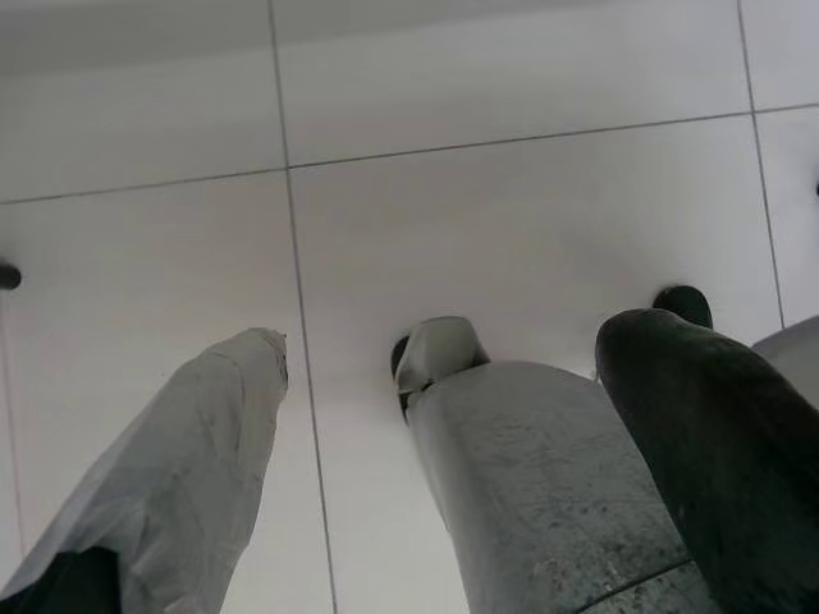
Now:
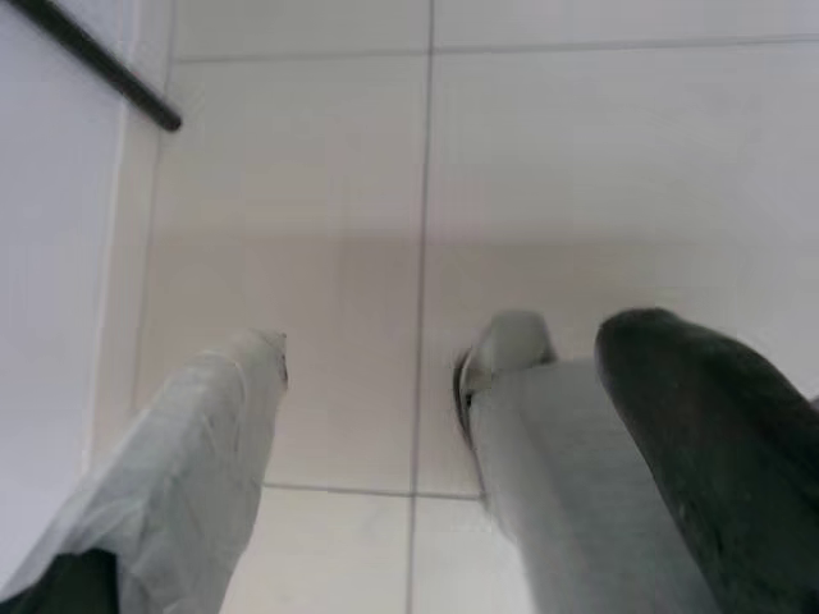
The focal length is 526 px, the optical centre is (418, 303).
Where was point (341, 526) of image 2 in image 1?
out of view
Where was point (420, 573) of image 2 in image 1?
out of view
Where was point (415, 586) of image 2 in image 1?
out of view
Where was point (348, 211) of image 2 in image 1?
hidden
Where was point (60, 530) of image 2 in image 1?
on the gripper
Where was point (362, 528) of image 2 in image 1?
out of view
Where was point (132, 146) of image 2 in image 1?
out of view
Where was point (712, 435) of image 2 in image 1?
on the gripper
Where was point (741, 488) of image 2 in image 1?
on the gripper
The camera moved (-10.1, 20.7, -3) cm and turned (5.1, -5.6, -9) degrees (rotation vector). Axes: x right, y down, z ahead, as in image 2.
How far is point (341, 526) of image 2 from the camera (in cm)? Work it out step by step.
Same point in image 1: out of view, so can't triangulate
Estimated depth: about 59.0 cm
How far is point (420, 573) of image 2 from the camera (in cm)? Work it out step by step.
Same point in image 1: out of view, so can't triangulate
Estimated depth: about 57.5 cm
